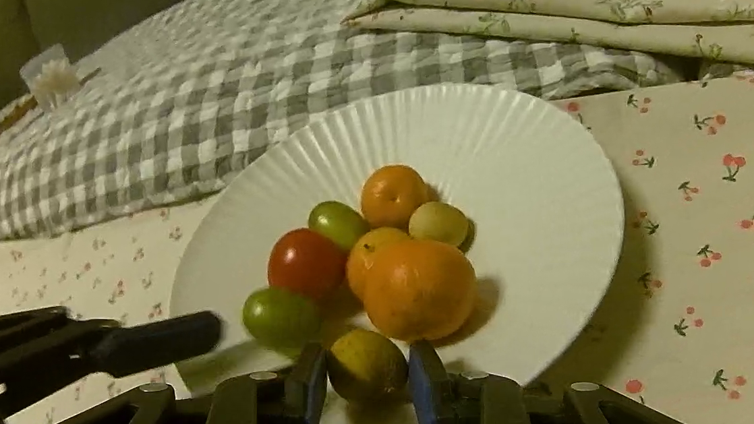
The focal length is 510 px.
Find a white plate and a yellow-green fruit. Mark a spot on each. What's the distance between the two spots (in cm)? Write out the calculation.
White plate: at (533, 178), depth ≈ 22.4 cm
Yellow-green fruit: at (367, 367), depth ≈ 13.3 cm
Offset in the image plane ≈ 9.8 cm
Depth offset = 22.4 − 13.3 = 9.1 cm
Distance = √(offset in the image plane² + depth offset²) = √(9.8² + 9.1²) = 13.4 cm
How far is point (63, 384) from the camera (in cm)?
15.2
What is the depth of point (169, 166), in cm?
36.8
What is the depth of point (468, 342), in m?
0.18
